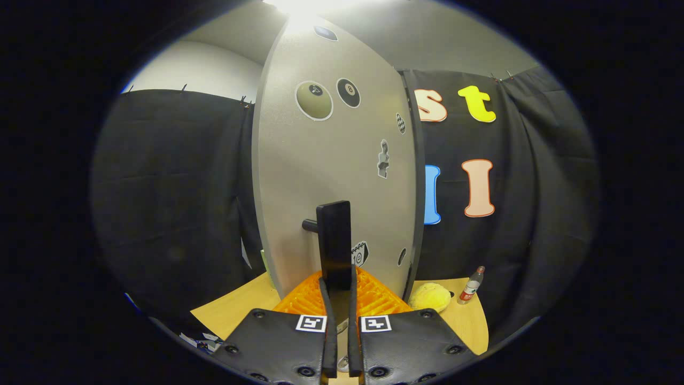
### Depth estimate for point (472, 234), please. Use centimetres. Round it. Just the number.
64

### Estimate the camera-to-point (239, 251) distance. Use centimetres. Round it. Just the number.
85

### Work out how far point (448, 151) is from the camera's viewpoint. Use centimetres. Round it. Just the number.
63

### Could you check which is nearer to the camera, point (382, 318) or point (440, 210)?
point (382, 318)

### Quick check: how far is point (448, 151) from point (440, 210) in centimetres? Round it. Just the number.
29

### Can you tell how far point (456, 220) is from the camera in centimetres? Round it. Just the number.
65

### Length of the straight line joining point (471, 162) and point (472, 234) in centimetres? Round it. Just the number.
37

